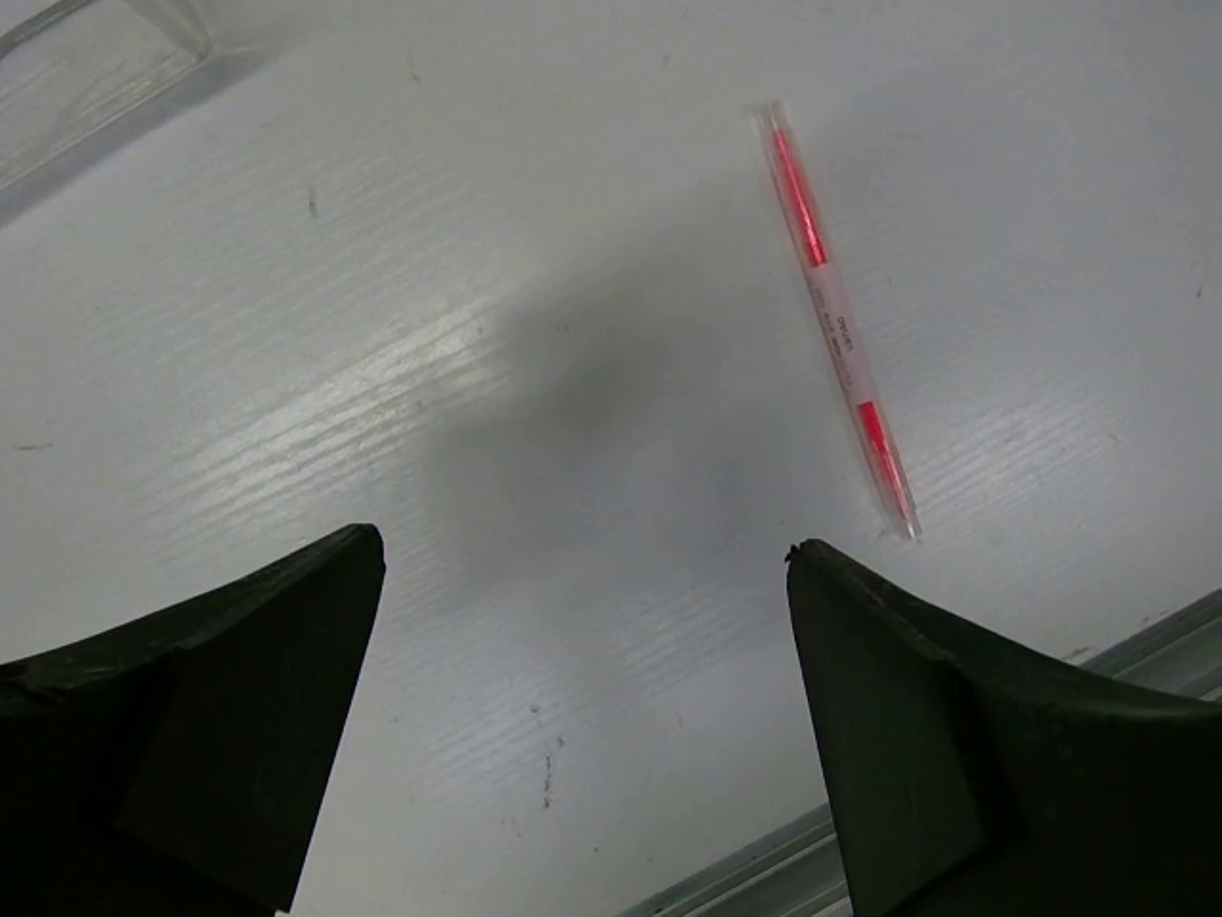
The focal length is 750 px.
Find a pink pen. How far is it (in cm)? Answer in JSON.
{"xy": [825, 285], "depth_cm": 25.0}
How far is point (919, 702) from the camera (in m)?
0.09
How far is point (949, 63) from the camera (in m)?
0.24
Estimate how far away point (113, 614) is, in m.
0.24
